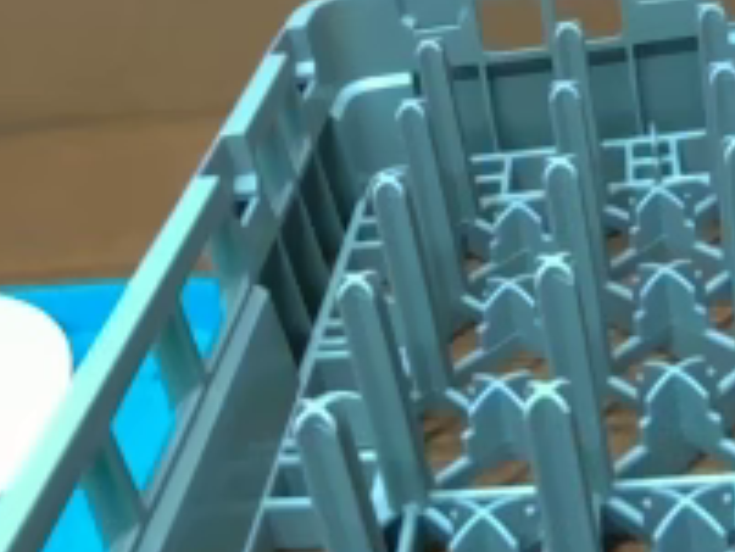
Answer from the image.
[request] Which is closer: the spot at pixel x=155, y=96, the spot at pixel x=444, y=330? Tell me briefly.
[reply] Going with the spot at pixel x=444, y=330.
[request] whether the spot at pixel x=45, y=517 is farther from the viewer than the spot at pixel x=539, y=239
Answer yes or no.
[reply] no
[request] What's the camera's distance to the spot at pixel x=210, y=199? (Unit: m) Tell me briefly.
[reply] About 0.364 m.
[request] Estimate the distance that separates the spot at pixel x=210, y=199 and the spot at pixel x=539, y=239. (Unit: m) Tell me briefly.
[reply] Just about 0.154 m.
